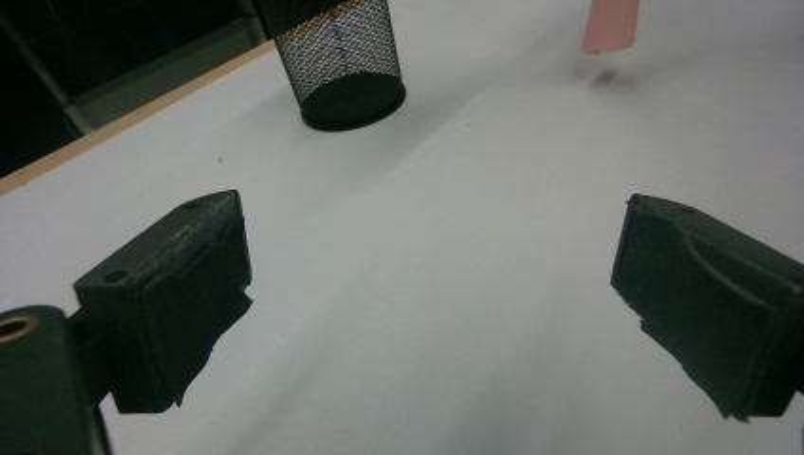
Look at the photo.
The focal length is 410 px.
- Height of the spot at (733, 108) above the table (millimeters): 0
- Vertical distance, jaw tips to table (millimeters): 66
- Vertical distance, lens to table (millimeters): 146
